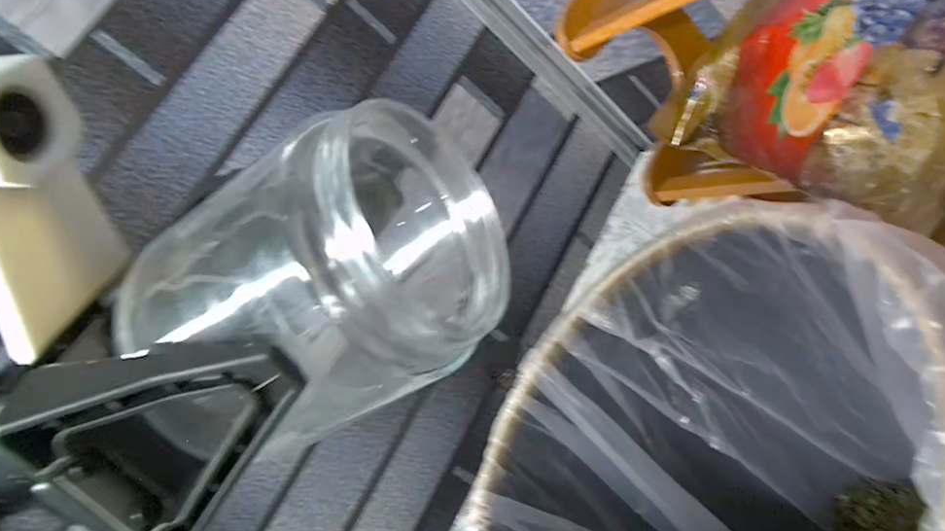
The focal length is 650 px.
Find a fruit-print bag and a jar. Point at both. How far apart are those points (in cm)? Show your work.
Fruit-print bag: pixel (894, 49), depth ~ 36.9 cm
Jar: pixel (343, 255), depth ~ 16.5 cm
Offset across the image ~ 27.3 cm
Depth offset = 36.9 - 16.5 = 20.4 cm
Straight-line distance = sqrt(offset across the image**2 + depth offset**2) = sqrt(27.3**2 + 20.4**2) = 34.1 cm
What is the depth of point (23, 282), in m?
0.19
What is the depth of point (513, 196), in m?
0.92
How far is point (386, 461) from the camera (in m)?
0.80
